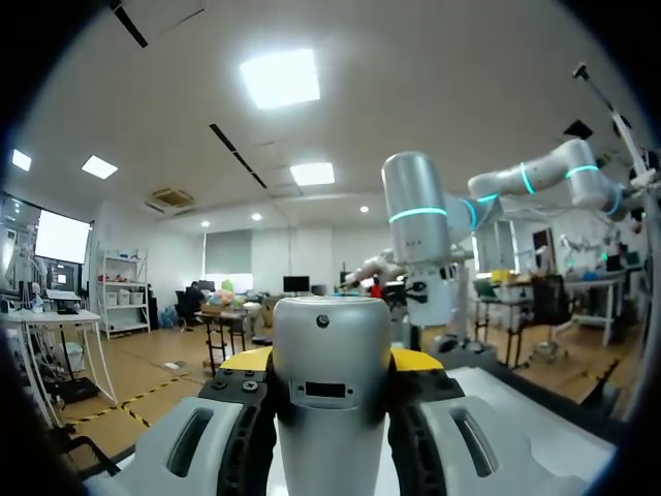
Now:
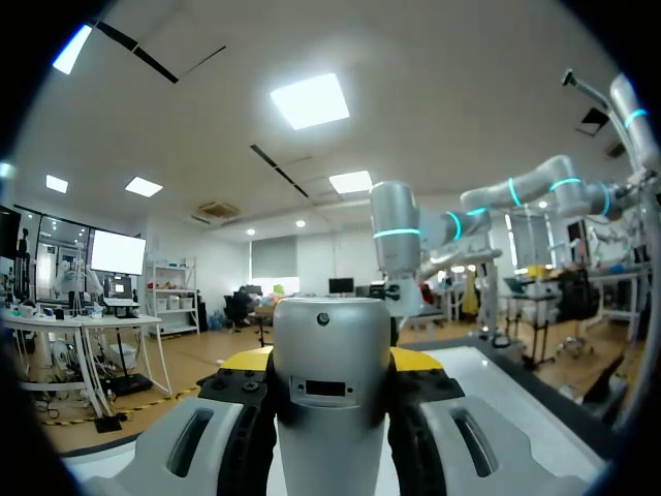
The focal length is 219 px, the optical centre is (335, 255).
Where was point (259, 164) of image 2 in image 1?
[218, 148]
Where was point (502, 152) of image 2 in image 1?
[476, 154]
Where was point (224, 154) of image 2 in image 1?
[182, 133]
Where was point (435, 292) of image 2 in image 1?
hidden
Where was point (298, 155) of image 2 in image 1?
[260, 139]
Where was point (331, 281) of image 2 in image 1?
[285, 279]
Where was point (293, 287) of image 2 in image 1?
[246, 284]
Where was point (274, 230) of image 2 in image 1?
[229, 223]
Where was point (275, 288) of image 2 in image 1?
[223, 285]
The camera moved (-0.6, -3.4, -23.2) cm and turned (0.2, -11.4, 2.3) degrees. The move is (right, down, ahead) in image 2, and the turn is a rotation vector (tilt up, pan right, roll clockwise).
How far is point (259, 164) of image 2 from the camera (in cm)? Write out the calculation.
Same point in image 1: (218, 148)
Lens distortion: too large to triangulate
Depth by eye ≈ 267.0 cm
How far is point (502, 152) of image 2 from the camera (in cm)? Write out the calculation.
Same point in image 1: (476, 154)
Lens distortion: too large to triangulate
Depth by eye ≈ 223.2 cm
